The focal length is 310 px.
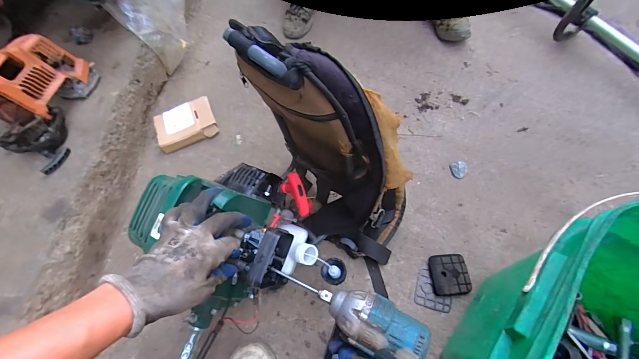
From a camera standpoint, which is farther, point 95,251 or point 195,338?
point 95,251

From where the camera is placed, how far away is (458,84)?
2.986 ft

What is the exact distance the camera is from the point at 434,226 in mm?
703

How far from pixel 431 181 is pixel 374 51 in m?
0.48

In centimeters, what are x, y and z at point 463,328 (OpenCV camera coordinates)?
(26.0, 26.9, 55.5)

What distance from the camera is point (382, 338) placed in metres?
0.36

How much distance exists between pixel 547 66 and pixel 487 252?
0.66 meters

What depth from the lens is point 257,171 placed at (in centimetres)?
52.1

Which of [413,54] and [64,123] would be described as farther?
[413,54]

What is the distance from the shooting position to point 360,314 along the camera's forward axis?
0.37 meters

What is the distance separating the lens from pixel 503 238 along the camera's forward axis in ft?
2.25

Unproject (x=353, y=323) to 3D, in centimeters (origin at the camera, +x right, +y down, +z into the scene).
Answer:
(4.1, 17.3, 36.9)

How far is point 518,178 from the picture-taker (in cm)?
75.3

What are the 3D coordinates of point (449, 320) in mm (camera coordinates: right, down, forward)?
(256, 277, 604)

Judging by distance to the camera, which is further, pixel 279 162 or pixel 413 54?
pixel 413 54

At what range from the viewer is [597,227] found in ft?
1.15

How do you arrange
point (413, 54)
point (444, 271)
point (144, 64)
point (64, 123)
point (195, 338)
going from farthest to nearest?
point (413, 54) → point (144, 64) → point (64, 123) → point (444, 271) → point (195, 338)

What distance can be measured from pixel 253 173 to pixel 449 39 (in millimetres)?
823

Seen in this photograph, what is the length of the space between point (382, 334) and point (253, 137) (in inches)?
24.45

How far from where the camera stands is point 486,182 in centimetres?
75.6

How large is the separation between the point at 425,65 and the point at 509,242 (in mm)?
573

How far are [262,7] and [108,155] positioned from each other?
757 mm

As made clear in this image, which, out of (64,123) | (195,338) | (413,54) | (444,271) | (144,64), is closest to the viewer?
(195,338)
